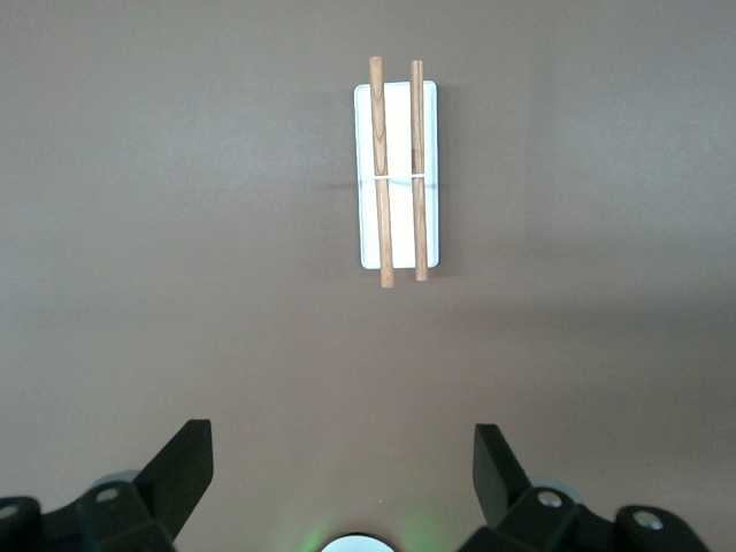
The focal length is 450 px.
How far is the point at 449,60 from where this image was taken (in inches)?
22.10

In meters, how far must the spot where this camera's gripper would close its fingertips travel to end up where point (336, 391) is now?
0.509

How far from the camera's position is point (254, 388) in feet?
2.195

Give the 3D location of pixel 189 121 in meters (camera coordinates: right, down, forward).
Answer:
(-0.246, -0.216, 0.598)

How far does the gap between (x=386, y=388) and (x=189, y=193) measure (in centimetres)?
39.4

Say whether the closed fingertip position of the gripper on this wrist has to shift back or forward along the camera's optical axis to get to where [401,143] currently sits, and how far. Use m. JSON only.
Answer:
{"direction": "forward", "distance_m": 0.364}

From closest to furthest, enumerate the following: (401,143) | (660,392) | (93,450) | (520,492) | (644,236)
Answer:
(520,492), (401,143), (644,236), (660,392), (93,450)

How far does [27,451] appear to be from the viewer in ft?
2.354

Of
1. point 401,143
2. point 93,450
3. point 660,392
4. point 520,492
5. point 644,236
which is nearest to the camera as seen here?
point 520,492

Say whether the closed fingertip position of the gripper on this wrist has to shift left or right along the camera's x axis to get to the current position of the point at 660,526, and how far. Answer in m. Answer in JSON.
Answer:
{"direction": "right", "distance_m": 0.071}

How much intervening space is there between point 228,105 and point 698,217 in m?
0.637

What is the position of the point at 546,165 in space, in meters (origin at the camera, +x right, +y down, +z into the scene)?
(0.228, -0.151, 0.578)

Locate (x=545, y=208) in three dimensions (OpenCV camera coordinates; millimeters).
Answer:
(231, -96, 589)

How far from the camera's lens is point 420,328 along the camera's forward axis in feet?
2.078

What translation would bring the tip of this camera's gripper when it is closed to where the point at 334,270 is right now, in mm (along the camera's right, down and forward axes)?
(-42, -76, 462)

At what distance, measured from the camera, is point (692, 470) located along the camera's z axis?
0.645 m

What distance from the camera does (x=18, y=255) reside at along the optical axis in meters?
0.653

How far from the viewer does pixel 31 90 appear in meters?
0.605

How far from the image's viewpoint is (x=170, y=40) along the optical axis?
1.901ft

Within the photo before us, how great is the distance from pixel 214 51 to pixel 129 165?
7.68 inches

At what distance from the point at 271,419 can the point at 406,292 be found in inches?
11.17

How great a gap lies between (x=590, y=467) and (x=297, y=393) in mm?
449

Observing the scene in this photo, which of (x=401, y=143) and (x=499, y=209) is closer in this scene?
(x=401, y=143)

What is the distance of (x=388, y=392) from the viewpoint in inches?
25.80

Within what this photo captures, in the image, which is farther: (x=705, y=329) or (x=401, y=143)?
(x=705, y=329)

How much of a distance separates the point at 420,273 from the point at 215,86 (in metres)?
0.367
